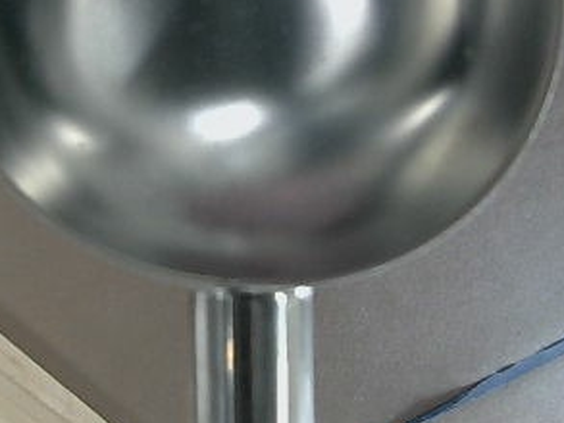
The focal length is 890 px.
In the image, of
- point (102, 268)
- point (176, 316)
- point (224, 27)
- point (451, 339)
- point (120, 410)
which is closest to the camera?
point (224, 27)

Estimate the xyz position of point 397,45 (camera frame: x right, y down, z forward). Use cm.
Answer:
(1.5, -2.2, 11.6)

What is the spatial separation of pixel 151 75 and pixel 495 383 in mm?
381

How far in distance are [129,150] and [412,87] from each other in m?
0.04

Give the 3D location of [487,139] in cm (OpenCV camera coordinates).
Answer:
(2.9, -1.0, 13.1)

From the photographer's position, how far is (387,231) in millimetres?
125

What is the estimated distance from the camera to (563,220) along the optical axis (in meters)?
0.40

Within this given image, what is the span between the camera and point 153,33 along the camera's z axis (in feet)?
0.35

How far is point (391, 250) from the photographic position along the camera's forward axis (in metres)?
0.13

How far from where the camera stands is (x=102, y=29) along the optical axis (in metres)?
0.11

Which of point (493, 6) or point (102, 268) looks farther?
point (102, 268)

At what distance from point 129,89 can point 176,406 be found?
0.32m

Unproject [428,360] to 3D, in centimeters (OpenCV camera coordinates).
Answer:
(6.7, 6.9, 43.4)

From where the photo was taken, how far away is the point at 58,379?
38.4 cm

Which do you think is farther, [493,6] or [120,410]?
[120,410]

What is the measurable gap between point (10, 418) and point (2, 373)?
2.5 centimetres

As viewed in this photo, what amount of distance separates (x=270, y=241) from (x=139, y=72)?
0.091 feet

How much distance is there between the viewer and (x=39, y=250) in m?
0.34

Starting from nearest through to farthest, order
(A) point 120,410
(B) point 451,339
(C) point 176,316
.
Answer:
1. (C) point 176,316
2. (A) point 120,410
3. (B) point 451,339

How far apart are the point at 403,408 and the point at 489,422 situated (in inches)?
2.01

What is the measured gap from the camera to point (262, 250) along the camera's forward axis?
116 millimetres

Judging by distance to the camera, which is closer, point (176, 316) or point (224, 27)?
point (224, 27)

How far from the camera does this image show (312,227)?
11.8 centimetres
